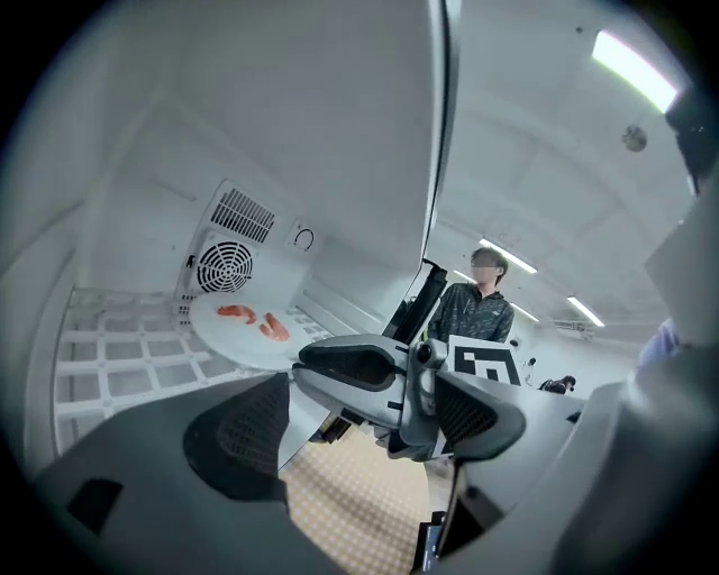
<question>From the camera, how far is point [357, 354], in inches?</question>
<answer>Roughly 6.7 in from the viewpoint.</answer>
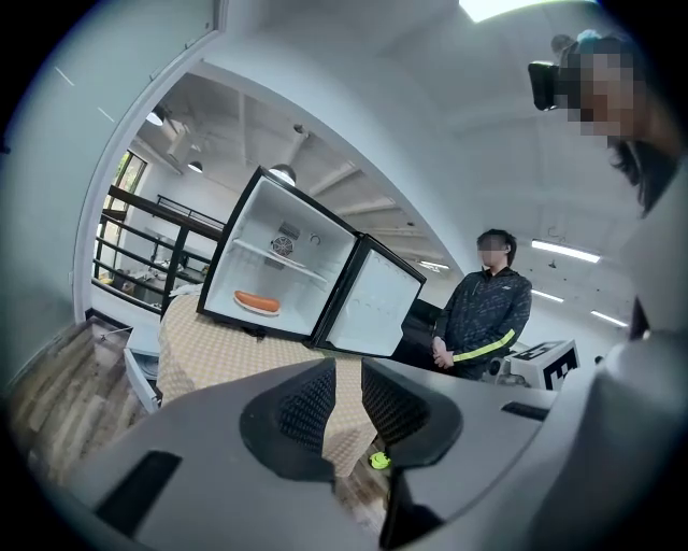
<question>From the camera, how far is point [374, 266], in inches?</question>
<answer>Roughly 23.5 in from the viewpoint.</answer>
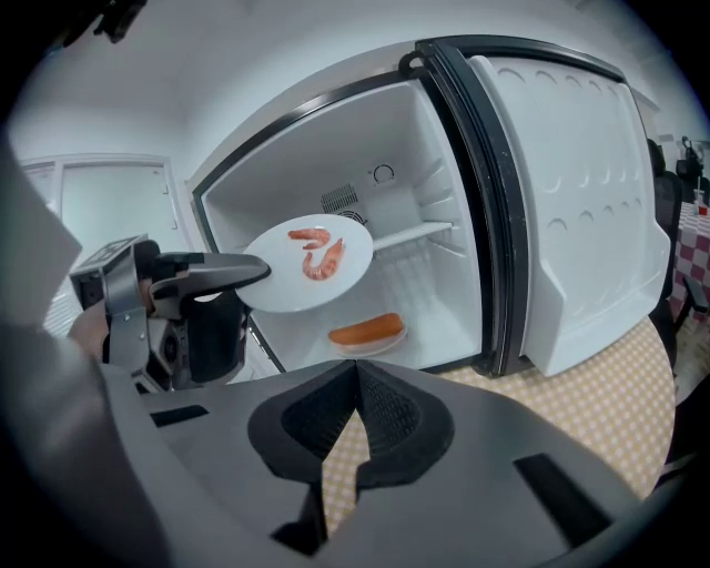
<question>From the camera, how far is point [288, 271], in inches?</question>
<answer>Roughly 6.1 in from the viewpoint.</answer>
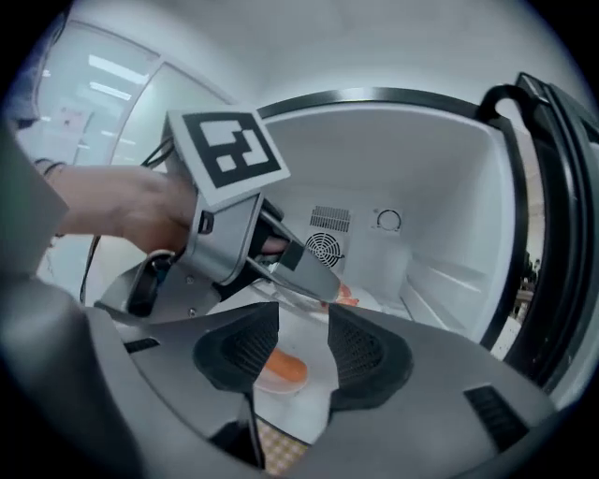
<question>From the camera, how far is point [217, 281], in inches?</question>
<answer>Roughly 3.3 in from the viewpoint.</answer>
